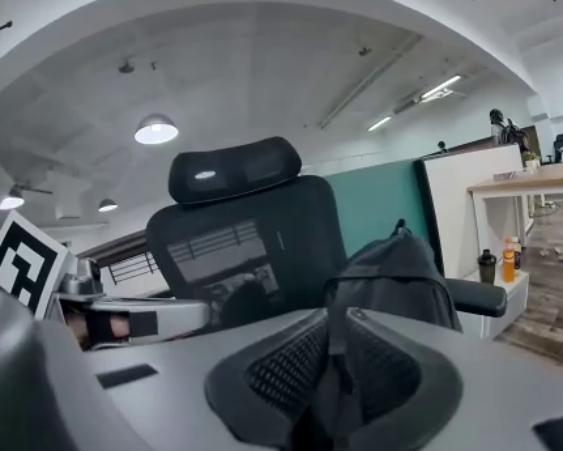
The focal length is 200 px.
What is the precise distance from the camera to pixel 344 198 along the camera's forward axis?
2.325 feet

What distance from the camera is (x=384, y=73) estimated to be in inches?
123.86

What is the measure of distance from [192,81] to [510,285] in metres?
4.55

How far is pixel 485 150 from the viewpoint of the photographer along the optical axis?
0.81 meters

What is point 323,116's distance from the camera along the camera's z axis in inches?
201.48

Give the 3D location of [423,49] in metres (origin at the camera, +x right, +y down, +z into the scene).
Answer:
(2.417, -3.361, 2.219)

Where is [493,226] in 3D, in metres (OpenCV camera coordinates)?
(1.290, 0.029, 0.777)

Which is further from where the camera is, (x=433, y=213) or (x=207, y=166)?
(x=433, y=213)

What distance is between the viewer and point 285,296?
485 millimetres

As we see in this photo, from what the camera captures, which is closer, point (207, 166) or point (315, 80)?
point (207, 166)

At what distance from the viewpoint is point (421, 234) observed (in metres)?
0.79

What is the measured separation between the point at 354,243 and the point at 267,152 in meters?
0.46

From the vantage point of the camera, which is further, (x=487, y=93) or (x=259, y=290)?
(x=487, y=93)

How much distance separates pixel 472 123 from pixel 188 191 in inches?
229.52

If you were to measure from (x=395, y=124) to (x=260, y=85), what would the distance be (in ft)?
14.48

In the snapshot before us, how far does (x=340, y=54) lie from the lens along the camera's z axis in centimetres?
270.7

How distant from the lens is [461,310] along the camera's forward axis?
0.23 metres
